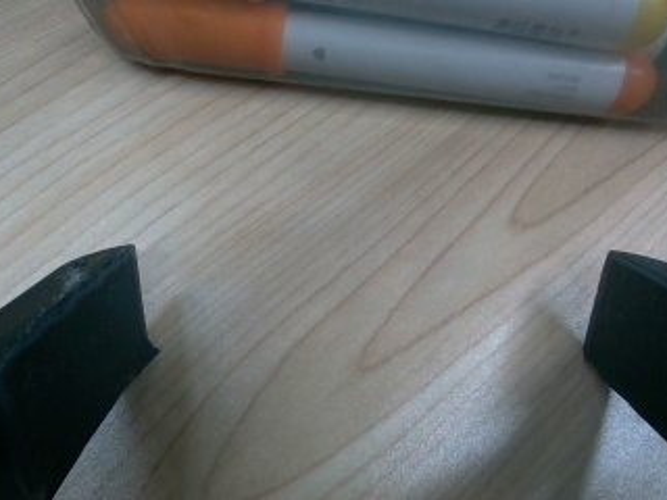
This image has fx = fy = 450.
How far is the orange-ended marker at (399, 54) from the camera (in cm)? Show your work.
Physical size ~ 14.0 cm
Opposite edges: (104, 19), (654, 86)
Size in pixels = sqrt((654 - 104)**2 + (86 - 19)**2) = 554 px
Depth = focal length * physical size / size in pixels = 450 * 14.0 / 554 = 11.4 cm
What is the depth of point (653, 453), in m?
0.090
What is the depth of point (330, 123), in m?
0.123
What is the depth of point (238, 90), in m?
0.127
